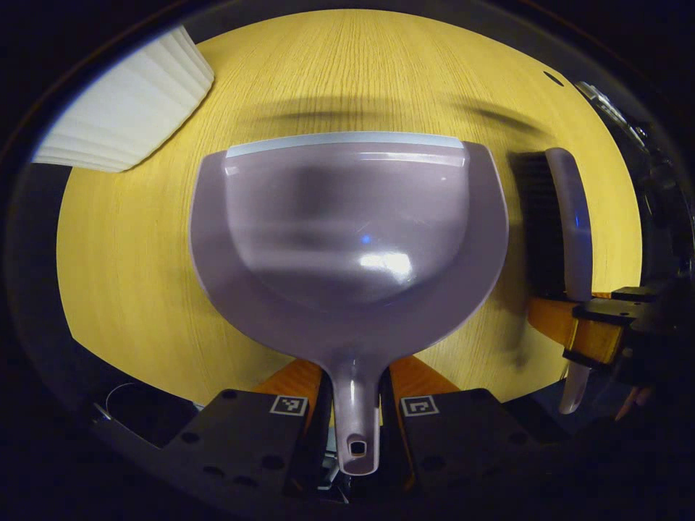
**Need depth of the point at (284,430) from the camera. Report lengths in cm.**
approx. 5cm

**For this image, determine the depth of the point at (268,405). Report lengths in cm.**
approx. 6cm

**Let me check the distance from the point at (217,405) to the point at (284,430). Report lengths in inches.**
approx. 1in

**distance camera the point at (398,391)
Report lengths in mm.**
approx. 78mm

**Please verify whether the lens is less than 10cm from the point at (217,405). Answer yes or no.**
yes

